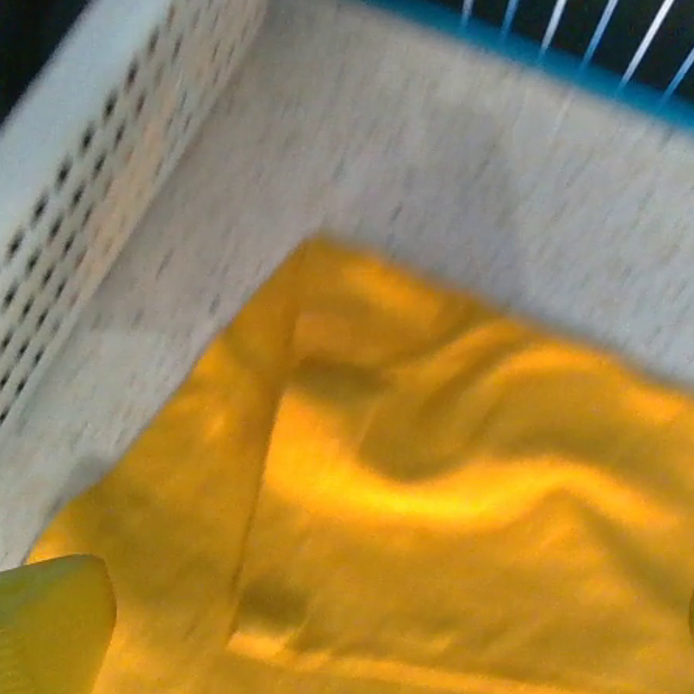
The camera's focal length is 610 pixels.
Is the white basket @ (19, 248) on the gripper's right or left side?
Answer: left
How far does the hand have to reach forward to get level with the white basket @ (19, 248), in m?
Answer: about 0.055 m
